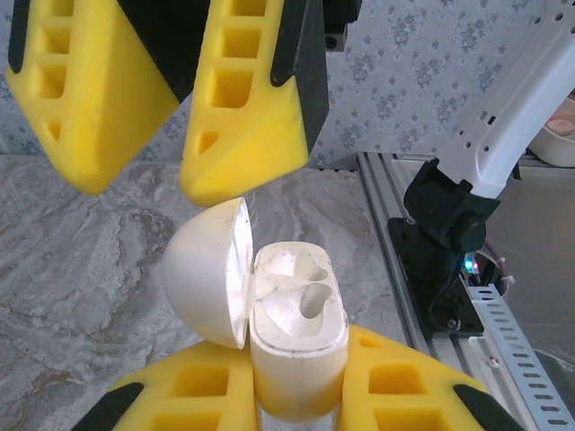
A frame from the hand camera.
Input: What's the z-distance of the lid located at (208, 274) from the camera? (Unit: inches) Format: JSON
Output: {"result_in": 2.6}
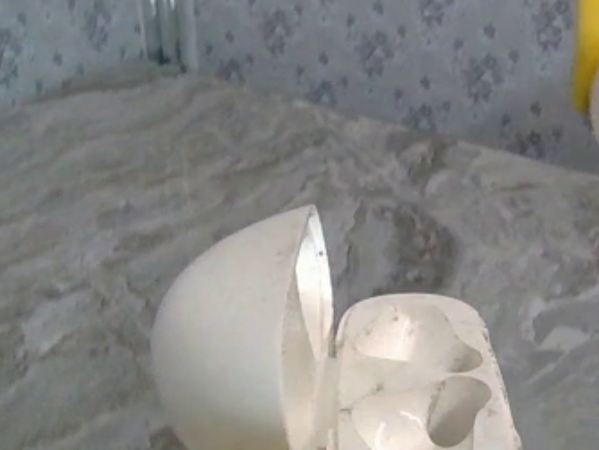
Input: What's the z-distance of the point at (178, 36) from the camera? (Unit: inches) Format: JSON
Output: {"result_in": 32.2}
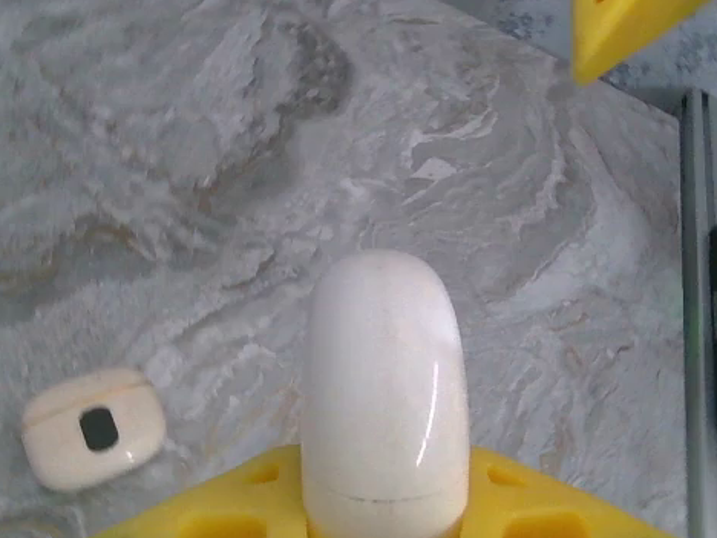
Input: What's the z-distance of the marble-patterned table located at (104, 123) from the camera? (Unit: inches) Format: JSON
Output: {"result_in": 14.3}
